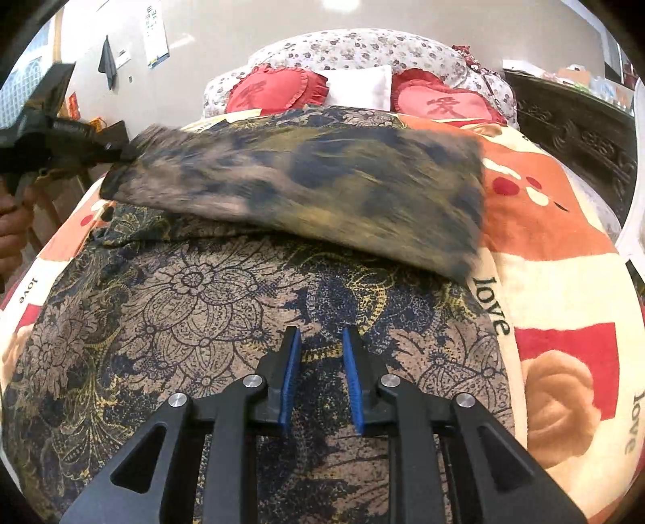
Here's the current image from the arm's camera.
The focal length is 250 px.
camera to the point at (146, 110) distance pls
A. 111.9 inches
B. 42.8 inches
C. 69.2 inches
B.
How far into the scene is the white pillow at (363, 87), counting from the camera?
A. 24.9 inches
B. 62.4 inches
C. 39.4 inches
A.
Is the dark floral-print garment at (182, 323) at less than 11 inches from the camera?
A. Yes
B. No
A.
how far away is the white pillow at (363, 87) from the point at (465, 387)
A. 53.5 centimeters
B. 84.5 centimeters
B.
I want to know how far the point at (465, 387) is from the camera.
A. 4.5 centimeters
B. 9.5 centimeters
B.
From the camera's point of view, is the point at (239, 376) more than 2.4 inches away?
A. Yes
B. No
A.
